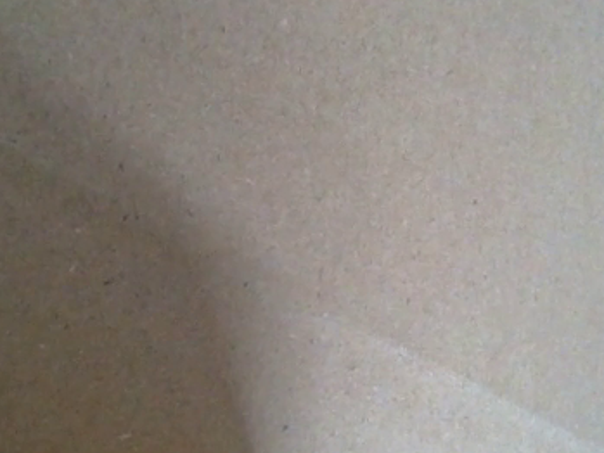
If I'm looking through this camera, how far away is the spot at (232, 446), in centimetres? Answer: About 9.1 centimetres.
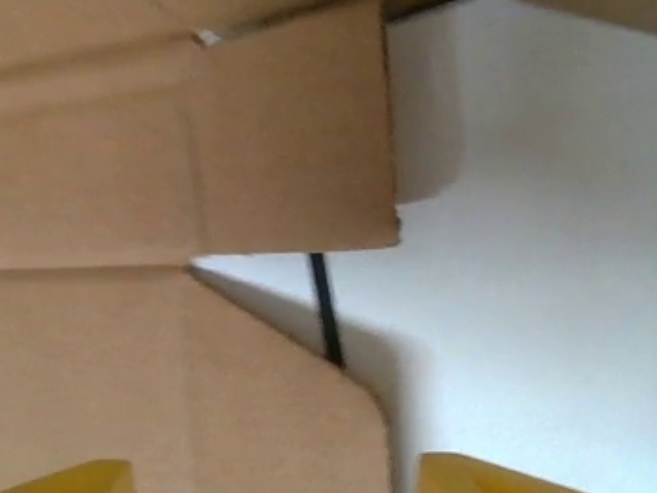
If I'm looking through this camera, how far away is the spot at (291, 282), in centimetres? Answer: About 15.4 centimetres.
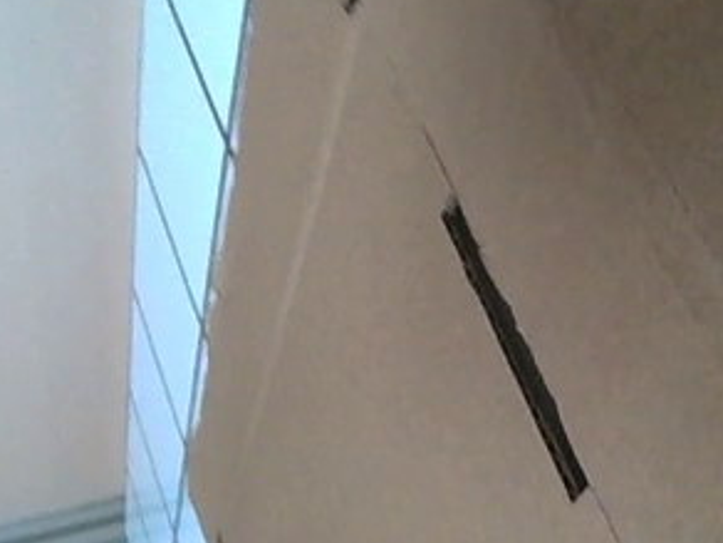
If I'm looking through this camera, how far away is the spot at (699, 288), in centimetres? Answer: About 12.6 centimetres.
